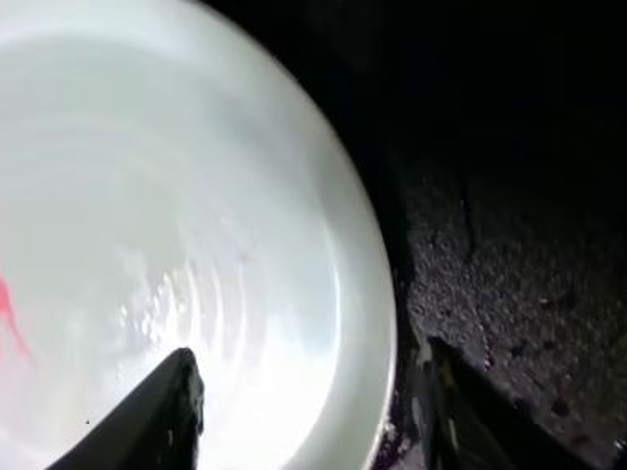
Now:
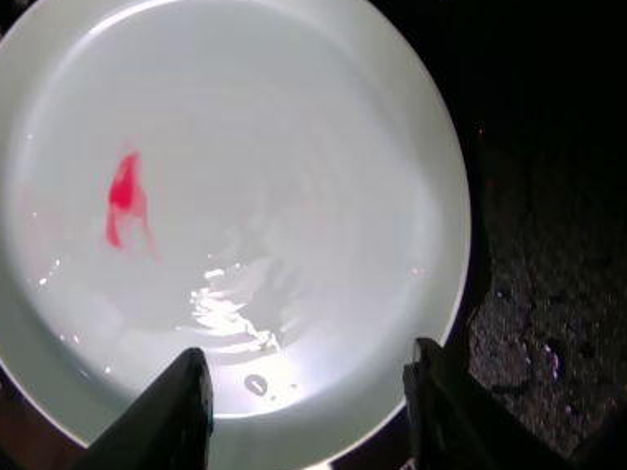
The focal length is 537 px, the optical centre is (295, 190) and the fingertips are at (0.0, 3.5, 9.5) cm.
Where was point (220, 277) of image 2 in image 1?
[113, 374]
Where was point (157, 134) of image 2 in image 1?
[7, 209]
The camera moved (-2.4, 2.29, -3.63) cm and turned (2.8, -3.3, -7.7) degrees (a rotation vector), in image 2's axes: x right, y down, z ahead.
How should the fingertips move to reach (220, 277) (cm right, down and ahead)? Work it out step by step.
Same point in image 1: (113, 374)
Lens distortion: small
Without the rotation = (113, 374) rotated by (-2.8, 3.3, 7.7) degrees = (120, 376)
Shift in x = 120 - 220 = -100 px
Pixels from centre = 120 - 295 = -175 px
Depth = (focal length * move right - pixels from centre * move ahead) / shift = (537 * (-2.4) - (-175) * (-3.63)) / (-100) = (-1288.8 - 635.25) / (-100) = -1924.05 / (-100) = 19.2 cm
Right of the camera = (x - centre x) * depth / focal length = (220 - 295) * 19.2 / 537 = -2.7 cm
Down from the camera = (y - centre y) * depth / focal length = (277 - 190) * 19.2 / 537 = 3.1 cm
Offset = (right, down, depth) - fingertips = (-2.7, 3.1, 19.2) - (0.0, 3.5, 9.5) = (-2.7, -0.4, 9.7) cm
Between the fingers? no
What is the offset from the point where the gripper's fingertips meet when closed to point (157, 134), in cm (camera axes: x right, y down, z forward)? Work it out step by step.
Same point in image 1: (7, 209)
Lens distortion: small
Without the rotation = (7, 209) rotated by (-2.8, 3.3, 7.7) degrees = (44, 199)
Shift in x = 44 - 157 = -113 px
Pixels from centre = 44 - 295 = -251 px
Depth = (focal length * move right - pixels from centre * move ahead) / shift = (537 * (-2.4) - (-251) * (-3.63)) / (-113) = (-1288.8 - 911.13) / (-113) = -2199.93 / (-113) = 19.5 cm
Right of the camera = (x - centre x) * depth / focal length = (157 - 295) * 19.5 / 537 = -5.0 cm
Down from the camera = (y - centre y) * depth / focal length = (134 - 190) * 19.5 / 537 = -2.0 cm
Offset = (right, down, depth) - fingertips = (-5.0, -2.0, 19.5) - (0.0, 3.5, 9.5) = (-5.0, -5.5, 10.0) cm
Between the fingers? no
